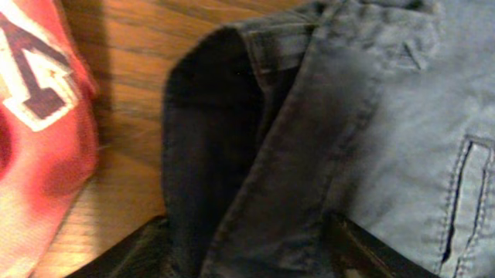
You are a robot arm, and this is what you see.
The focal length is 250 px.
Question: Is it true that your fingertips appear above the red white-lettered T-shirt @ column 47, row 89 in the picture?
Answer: no

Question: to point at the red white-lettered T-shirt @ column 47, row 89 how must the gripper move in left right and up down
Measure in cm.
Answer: left by 5.1, then up by 5.6

